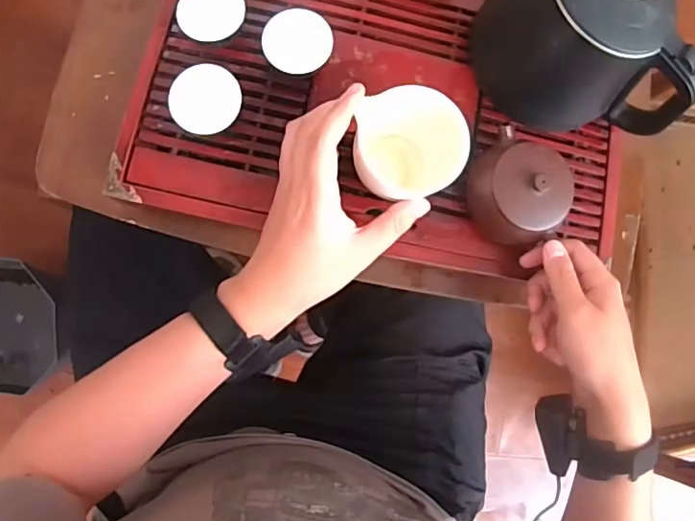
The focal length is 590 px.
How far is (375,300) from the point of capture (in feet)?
2.175

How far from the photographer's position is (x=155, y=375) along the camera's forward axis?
1.282 ft

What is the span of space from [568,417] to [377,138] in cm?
27.1

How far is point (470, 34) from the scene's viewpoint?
1.594 ft

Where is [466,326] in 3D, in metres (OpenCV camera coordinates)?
(0.128, 0.074, 0.635)

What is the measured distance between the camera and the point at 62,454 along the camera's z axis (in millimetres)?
356

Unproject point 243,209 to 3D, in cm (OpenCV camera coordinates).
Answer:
(-8.0, -3.8, 45.1)

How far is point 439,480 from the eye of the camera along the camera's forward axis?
0.577 meters

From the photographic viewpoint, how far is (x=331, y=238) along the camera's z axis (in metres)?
0.394

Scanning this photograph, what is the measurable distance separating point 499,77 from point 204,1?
0.826ft

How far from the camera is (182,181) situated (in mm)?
452

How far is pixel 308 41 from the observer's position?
1.385 ft

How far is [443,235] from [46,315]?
0.705 m

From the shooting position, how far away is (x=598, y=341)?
391 mm

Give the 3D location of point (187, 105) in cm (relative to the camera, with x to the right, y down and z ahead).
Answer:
(-11.8, -11.1, 41.1)
